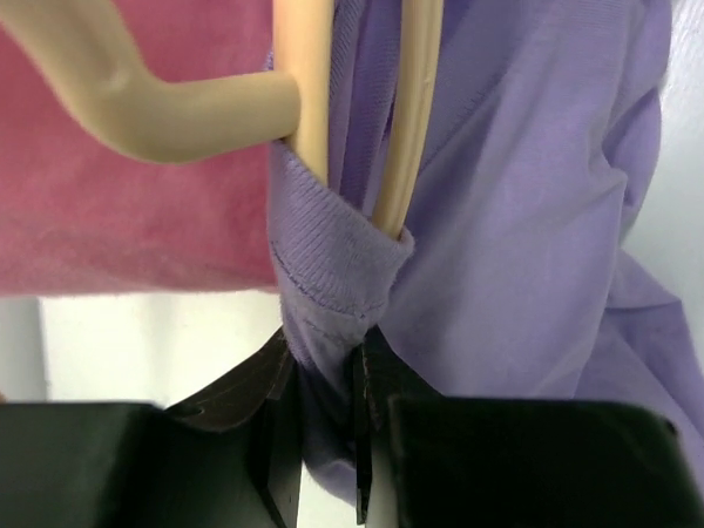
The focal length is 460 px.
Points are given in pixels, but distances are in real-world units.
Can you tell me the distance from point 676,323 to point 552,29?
0.490 feet

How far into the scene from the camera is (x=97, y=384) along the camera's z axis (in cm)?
53.4

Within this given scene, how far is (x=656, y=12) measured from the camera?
0.177 m

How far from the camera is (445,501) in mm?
30

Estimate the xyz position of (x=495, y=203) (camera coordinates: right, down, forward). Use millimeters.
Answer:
(51, -21, 164)

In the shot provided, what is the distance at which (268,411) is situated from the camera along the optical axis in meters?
0.072

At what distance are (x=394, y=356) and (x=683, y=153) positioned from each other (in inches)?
7.10

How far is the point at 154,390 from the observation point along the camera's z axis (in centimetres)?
47.3

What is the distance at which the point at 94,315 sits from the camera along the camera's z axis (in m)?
0.500

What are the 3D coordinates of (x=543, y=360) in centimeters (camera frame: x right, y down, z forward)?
(7.4, 3.7, 17.5)

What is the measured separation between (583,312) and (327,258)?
0.419 ft

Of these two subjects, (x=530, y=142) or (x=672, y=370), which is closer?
(x=530, y=142)

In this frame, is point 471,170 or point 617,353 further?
point 617,353

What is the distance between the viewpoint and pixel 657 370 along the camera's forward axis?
0.714ft

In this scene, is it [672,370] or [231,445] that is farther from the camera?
[672,370]

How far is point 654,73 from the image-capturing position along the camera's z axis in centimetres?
18.4

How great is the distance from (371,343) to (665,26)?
175 mm
